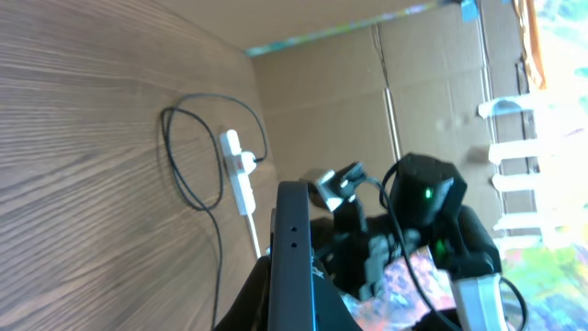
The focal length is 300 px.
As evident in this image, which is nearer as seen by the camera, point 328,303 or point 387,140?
point 328,303

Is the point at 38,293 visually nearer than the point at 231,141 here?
Yes

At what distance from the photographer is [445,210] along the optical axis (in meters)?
0.325

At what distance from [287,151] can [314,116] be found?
159mm

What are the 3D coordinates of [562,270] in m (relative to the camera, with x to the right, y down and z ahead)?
(0.891, 0.348, 0.984)

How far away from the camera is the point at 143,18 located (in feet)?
1.642

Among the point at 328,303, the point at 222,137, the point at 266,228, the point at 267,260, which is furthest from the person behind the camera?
the point at 266,228

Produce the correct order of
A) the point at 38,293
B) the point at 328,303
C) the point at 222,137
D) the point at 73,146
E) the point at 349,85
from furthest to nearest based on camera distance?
the point at 349,85 → the point at 222,137 → the point at 73,146 → the point at 38,293 → the point at 328,303

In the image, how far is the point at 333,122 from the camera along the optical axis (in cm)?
103.2

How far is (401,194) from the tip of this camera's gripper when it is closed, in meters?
0.259

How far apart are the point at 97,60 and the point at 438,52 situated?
0.918 m

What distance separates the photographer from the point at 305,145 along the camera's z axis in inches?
41.93

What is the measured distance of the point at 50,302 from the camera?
0.916ft

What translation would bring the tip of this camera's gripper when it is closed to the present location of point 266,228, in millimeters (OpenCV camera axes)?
(-82, 152, 793)

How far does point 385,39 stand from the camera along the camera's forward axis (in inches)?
37.50

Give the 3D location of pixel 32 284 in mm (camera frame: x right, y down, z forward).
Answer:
(-237, 107, 268)

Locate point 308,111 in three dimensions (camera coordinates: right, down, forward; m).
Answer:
(0.046, -0.189, 1.041)

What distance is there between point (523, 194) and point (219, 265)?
3.193 ft

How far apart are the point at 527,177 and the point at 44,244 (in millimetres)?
1194

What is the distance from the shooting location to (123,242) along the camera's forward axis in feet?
1.223

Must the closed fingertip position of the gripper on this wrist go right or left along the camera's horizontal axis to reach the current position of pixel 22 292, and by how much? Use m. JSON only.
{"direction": "left", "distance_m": 0.238}

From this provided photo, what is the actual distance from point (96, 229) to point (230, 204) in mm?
356

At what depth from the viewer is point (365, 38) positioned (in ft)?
3.160

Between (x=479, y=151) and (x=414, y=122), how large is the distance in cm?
22.4

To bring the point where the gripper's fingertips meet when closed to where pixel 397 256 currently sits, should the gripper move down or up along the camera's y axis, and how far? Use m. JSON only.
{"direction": "down", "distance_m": 0.067}

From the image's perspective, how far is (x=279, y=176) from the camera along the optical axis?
1106mm
